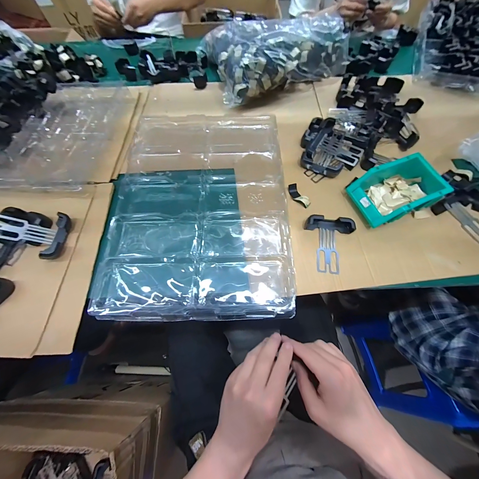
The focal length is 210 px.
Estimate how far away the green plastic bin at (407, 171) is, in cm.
46.0
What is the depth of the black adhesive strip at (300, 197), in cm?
49.5
